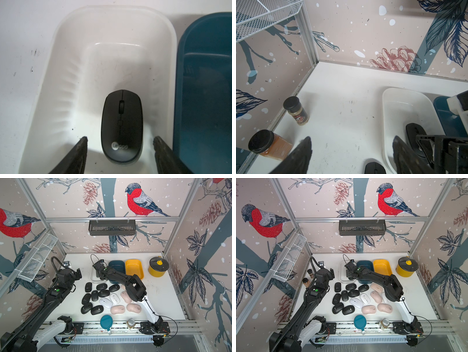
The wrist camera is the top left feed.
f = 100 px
my fingertips and the white bin located at x=45, y=90, less than 24 cm apart? Answer yes or no.
Yes.
my fingertips and the teal bin located at x=216, y=90, less than 8 cm apart? Answer yes or no.
No.
